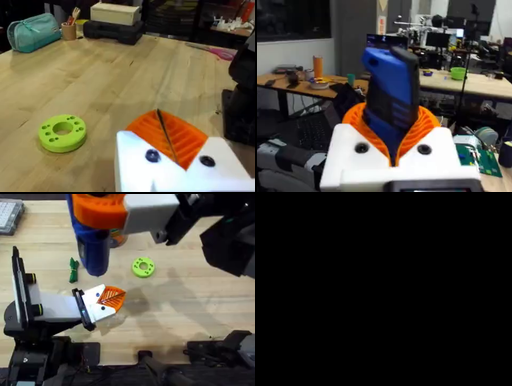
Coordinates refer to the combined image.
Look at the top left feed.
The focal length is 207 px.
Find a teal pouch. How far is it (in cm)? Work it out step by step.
Location: (33, 31)
Endpoints: (29, 17), (38, 48)
Size in pixels = √((38 - 29)² + (48 - 17)²) = 32 px
Physical size ≈ 11.2 cm
Depth = focal length · physical size / size in pixels = 207 · 11.2 / 32 = 72.4 cm
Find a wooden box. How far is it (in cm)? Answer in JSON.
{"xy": [116, 12], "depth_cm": 85.9}
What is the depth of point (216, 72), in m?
0.672
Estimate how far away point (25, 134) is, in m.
0.403
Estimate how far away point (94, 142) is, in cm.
39.4
